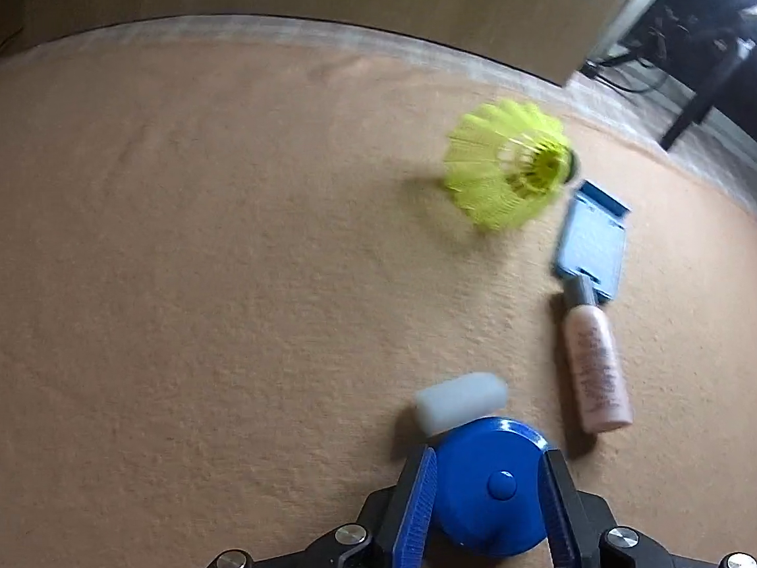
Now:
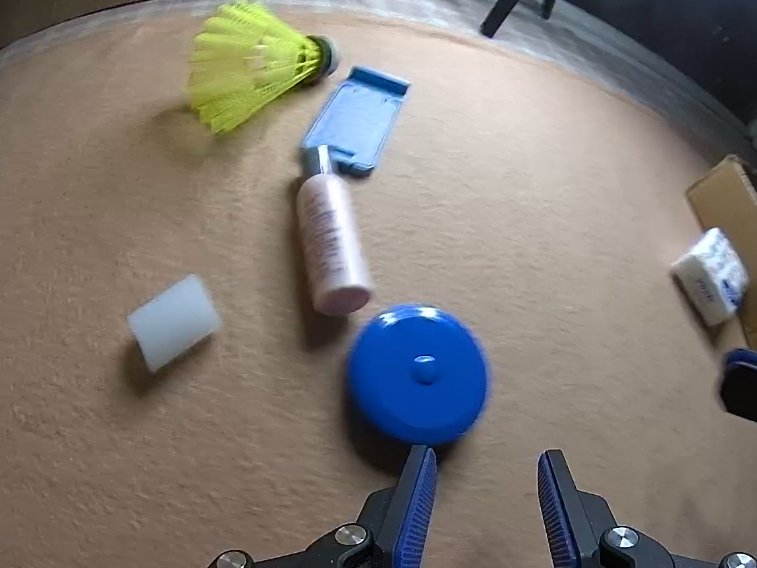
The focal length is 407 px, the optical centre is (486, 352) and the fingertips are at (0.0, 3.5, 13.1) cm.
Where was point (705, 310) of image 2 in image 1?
out of view
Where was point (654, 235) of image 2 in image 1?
out of view
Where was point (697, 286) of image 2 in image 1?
out of view
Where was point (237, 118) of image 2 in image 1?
[500, 216]
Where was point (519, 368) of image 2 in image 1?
[694, 485]
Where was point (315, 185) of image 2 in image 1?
[588, 318]
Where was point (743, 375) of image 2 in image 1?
out of view
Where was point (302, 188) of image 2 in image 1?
[571, 314]
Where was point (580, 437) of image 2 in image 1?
[721, 542]
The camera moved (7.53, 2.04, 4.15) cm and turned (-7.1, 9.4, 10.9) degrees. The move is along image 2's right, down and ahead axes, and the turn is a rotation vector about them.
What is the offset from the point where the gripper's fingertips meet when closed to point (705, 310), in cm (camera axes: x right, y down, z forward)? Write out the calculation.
In image 1: out of view, so can't triangulate
Estimated depth ≈ 25.9 cm
Right of the camera ≈ 15.7 cm
Down from the camera ≈ -3.0 cm
From the fingertips = (right, down, depth) - fingertips = (15.7, -3.0, 25.9) - (0.0, 3.5, 13.1) = (15.7, -6.5, 12.8) cm
Would the fingertips close on that exact spot? no
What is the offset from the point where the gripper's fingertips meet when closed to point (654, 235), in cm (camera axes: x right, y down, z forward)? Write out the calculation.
In image 1: out of view, so can't triangulate
Estimated depth ≈ 27.5 cm
Right of the camera ≈ 12.5 cm
Down from the camera ≈ -8.7 cm
From the fingertips = (right, down, depth) - fingertips = (12.5, -8.7, 27.5) - (0.0, 3.5, 13.1) = (12.5, -12.2, 14.4) cm
Would the fingertips close on that exact spot? no
